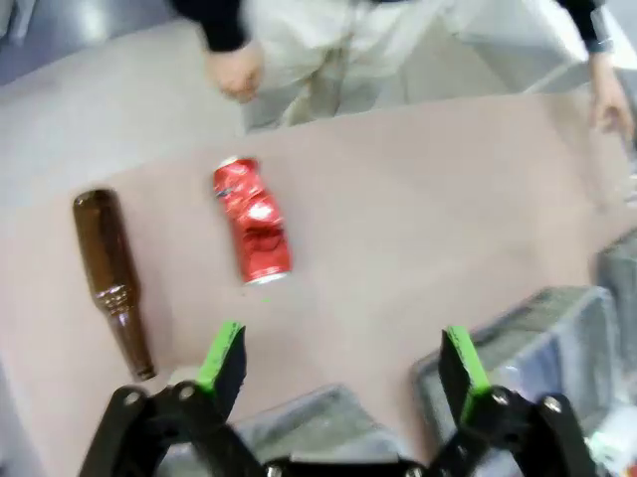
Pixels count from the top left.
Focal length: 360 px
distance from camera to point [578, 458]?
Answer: Approx. 60 mm
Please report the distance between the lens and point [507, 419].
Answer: Approx. 82 mm
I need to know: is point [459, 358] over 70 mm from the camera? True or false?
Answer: True
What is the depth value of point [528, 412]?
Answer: Approx. 83 mm
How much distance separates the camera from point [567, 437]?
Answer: Approx. 67 mm
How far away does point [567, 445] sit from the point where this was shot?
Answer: Approx. 65 mm
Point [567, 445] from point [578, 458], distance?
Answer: Approx. 5 mm
